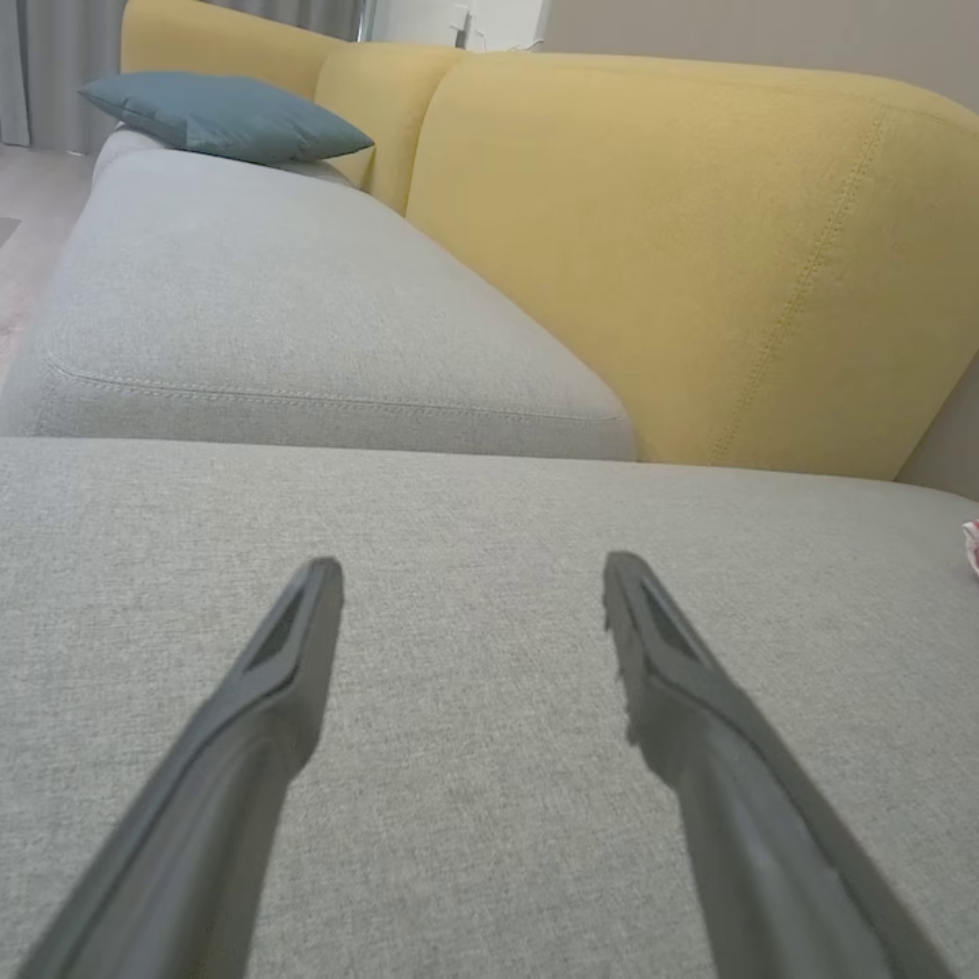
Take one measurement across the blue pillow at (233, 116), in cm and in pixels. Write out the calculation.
Physical size ≈ 65.7 cm
Edge pixels: (80, 88), (372, 142)
Apparent size = √((372 - 80)² + (142 - 88)²) = 297 px
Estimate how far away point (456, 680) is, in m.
0.227
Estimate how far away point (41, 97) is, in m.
2.788
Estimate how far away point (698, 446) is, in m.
0.675
